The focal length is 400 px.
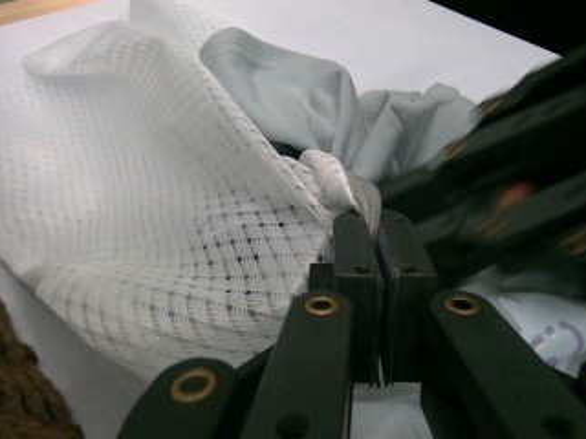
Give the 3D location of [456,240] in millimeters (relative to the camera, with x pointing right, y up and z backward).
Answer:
(41, -5, -96)

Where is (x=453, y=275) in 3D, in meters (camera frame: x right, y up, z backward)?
(0.042, -0.015, -0.102)

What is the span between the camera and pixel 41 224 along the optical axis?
8.47 inches

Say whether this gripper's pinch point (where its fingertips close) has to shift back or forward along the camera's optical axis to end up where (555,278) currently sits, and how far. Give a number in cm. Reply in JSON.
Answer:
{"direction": "back", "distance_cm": 2.3}

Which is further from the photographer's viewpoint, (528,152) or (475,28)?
(475,28)

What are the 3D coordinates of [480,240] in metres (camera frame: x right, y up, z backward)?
(0.045, -0.005, -0.091)

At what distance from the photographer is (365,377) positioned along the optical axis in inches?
2.92

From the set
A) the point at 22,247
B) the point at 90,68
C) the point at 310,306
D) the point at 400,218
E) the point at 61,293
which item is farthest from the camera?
the point at 90,68

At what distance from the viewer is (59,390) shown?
6.41 inches

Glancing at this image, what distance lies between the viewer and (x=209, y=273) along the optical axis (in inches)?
5.38

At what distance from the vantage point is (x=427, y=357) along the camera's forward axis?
0.071 metres

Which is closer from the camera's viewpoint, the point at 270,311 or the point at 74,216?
the point at 270,311

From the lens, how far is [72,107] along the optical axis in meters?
0.262

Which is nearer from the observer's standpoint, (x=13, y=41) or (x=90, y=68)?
(x=90, y=68)

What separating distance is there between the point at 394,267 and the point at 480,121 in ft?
0.301

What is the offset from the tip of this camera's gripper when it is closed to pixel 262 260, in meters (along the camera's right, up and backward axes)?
(-0.029, -0.005, -0.013)

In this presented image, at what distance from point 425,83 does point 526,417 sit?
312mm

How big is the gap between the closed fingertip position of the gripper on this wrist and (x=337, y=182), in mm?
20

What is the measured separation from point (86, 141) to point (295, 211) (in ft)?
0.576

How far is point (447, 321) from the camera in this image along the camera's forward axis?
63 millimetres

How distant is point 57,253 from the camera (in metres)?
0.202

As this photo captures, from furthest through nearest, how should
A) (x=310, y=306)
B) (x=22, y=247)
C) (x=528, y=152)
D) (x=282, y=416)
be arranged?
(x=22, y=247) → (x=528, y=152) → (x=310, y=306) → (x=282, y=416)

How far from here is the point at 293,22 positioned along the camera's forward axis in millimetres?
366

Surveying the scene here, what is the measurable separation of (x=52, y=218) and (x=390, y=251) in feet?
0.645

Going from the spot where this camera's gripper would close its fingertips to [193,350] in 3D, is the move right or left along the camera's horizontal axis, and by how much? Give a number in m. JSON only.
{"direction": "left", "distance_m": 0.050}

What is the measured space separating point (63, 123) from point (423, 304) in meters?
0.259

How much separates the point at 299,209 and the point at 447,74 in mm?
268
